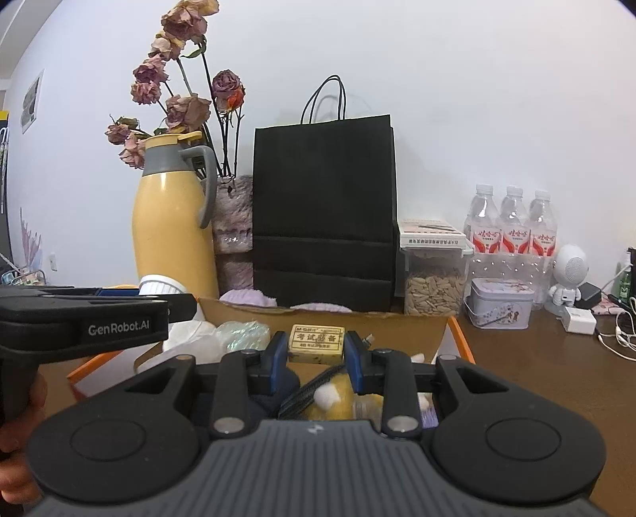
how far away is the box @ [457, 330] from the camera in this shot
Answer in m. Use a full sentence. The box @ [457, 330] has a depth from the camera of 0.268 metres.
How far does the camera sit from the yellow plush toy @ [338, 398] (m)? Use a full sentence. Relative to the camera, the yellow plush toy @ [338, 398] sits at a depth of 0.175 metres.
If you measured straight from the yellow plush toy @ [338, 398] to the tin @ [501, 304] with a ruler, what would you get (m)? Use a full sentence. The segment joining the yellow plush toy @ [338, 398] and the tin @ [501, 304] has a length of 0.352 metres.
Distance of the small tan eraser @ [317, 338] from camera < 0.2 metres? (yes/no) Yes
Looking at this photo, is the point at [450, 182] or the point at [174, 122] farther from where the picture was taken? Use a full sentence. Comparing the point at [450, 182] with the point at [174, 122], the object at greater depth is the point at [450, 182].
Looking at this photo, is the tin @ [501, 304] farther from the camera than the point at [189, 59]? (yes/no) No
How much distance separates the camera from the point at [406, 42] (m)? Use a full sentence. The point at [406, 42] has a depth from the camera of 0.451 metres.
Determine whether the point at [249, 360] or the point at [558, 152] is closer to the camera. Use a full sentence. Of the two, the point at [249, 360] and the point at [558, 152], the one nearest the camera is the point at [249, 360].
